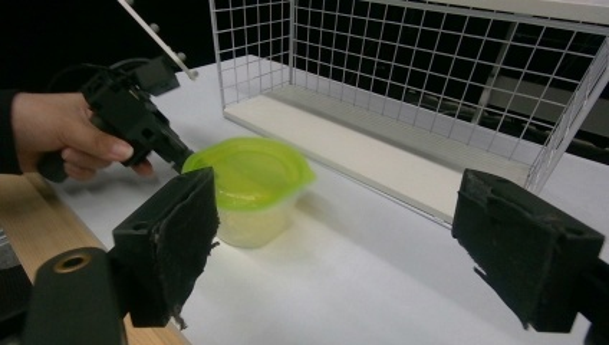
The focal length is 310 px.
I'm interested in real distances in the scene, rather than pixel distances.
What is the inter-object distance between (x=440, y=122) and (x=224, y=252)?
37.9 cm

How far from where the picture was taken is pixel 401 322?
0.738ft

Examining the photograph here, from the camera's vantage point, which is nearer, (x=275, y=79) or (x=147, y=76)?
(x=147, y=76)

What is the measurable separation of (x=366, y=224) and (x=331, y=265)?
6.2 centimetres

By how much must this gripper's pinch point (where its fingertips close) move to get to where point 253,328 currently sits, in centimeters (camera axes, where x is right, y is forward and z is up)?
(-4.4, 10.5, -10.0)

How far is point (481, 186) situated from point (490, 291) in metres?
0.21

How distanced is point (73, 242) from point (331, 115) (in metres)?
0.35

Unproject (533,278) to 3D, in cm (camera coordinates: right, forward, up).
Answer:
(5.0, 6.7, -2.3)

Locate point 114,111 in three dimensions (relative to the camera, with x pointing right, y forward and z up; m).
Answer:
(-0.168, 0.275, 0.055)

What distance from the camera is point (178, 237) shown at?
7.2 centimetres

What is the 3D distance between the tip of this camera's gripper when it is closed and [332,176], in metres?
0.26

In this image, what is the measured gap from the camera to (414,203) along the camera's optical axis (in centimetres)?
31.9

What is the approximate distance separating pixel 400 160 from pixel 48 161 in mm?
367

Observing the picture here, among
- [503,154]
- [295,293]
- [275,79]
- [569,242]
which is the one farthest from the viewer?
[275,79]

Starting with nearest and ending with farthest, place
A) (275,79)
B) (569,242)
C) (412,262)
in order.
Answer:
(569,242), (412,262), (275,79)

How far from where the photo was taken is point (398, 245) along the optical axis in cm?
28.5

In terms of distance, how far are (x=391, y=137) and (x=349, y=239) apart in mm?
187

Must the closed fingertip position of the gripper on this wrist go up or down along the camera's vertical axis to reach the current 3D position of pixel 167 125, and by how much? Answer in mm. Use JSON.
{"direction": "up", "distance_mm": 56}

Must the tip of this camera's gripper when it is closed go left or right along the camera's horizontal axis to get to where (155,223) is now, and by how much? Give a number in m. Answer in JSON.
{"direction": "left", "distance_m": 0.040}

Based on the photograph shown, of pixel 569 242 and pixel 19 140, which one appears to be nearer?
pixel 569 242

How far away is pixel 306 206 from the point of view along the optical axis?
32.4cm

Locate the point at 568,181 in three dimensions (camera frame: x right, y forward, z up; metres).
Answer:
(0.324, 0.378, -0.010)

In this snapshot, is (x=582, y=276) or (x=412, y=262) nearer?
(x=582, y=276)

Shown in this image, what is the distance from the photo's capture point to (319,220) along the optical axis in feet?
1.00

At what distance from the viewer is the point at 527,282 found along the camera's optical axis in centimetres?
6.9

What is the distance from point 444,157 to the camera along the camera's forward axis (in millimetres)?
384

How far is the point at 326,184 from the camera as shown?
0.35 m
